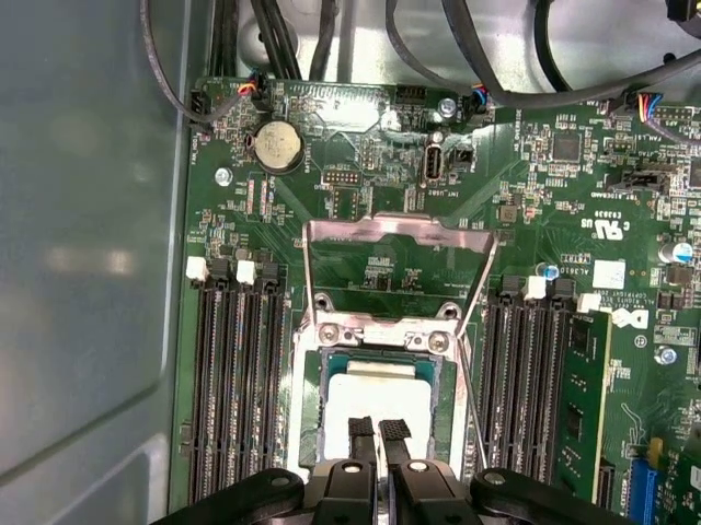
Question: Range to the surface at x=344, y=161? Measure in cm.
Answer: 18.7

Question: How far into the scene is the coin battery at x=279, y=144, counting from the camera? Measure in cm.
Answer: 18.2

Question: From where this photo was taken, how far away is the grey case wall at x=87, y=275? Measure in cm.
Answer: 13.1

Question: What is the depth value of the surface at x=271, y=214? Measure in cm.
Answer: 18.9

